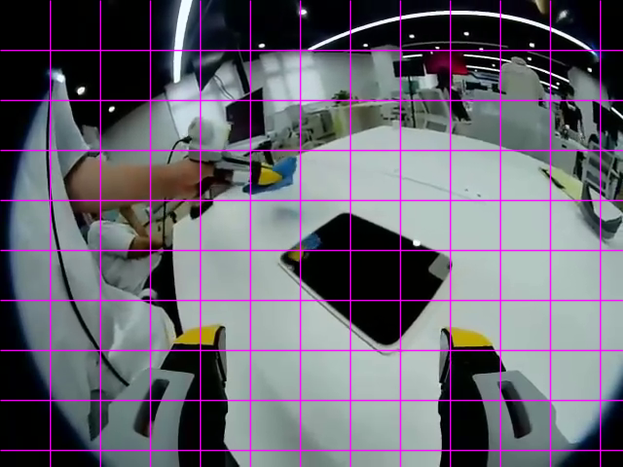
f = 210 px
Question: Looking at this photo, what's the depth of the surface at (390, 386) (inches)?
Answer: Depth: 5.9 in.

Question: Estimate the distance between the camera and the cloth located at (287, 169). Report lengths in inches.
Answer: I'd estimate 14.8 in.

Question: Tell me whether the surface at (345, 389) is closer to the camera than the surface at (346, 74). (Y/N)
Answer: Y

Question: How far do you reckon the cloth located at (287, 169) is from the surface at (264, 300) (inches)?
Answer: Estimated: 9.6 in.

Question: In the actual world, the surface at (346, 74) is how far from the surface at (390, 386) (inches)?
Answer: Roughly 240.1 in in a straight line.

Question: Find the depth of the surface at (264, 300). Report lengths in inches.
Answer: It's about 10.8 in away.

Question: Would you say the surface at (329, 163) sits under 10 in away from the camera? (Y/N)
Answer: N

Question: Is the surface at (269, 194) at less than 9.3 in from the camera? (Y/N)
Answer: N

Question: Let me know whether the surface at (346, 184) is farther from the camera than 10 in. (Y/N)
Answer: Y

